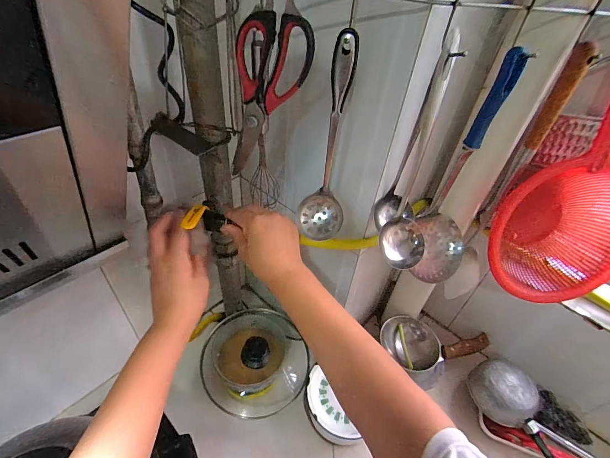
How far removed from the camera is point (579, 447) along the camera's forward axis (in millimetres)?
607

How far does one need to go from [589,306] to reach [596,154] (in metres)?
0.332

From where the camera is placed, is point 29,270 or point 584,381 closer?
point 29,270

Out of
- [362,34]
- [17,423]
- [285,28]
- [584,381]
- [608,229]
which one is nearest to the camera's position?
[285,28]

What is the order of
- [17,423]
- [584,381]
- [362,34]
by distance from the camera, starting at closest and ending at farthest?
[362,34] < [17,423] < [584,381]

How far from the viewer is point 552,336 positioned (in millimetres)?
694

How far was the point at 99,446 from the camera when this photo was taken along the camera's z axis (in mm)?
270

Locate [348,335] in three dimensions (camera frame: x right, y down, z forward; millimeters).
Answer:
(46, 113, 343)

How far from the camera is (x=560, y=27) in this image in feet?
1.192

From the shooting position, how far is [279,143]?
1.707ft

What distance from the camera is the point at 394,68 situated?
0.342 meters

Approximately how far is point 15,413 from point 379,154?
30.43 inches

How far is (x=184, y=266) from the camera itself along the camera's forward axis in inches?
15.05

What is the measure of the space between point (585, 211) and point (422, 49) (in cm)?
42.2

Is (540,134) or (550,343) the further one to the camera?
(550,343)

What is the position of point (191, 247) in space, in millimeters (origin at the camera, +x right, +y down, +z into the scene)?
(-143, 23, 406)

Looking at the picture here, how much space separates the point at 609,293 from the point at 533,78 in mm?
448

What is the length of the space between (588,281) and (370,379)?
0.431 m

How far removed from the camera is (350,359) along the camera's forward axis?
1.101 ft

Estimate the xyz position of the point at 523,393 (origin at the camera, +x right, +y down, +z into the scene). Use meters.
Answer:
(0.415, 0.313, 0.610)

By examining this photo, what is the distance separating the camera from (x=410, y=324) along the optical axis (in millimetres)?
697

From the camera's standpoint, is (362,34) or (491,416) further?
(491,416)

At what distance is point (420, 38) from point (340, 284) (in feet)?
1.299
